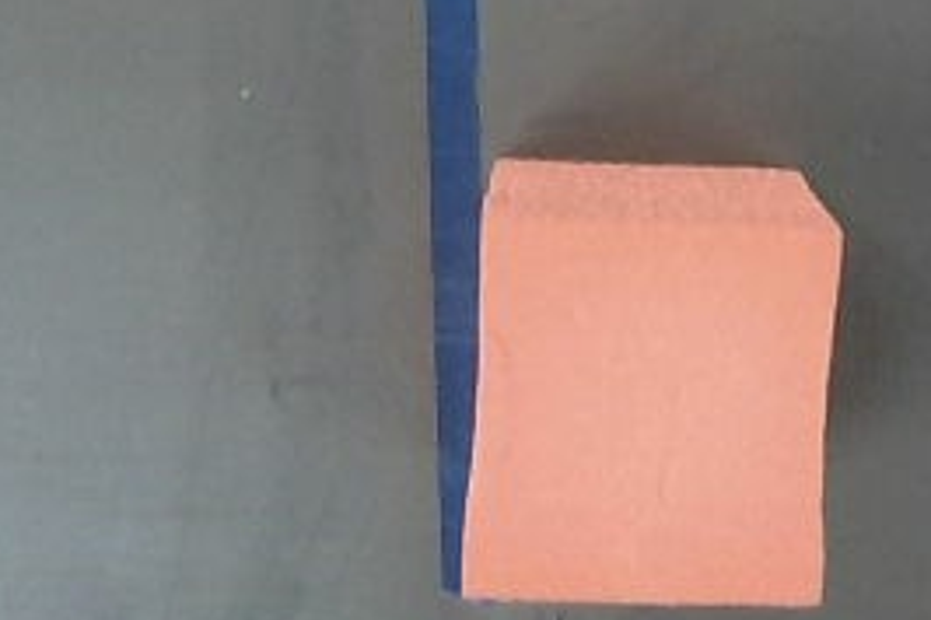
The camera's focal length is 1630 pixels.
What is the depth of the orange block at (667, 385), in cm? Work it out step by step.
Physical span ≈ 5.5 cm
Opposite edges: (480, 374), (823, 395)
Span in the image = sqrt((823 - 480)^2 + (395 - 374)^2) = 344 px
Depth = focal length * physical span / span in the image = 1630 * 5.5 / 344 = 26.1 cm
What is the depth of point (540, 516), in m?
0.262
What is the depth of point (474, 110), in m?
0.311
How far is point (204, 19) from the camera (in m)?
0.307
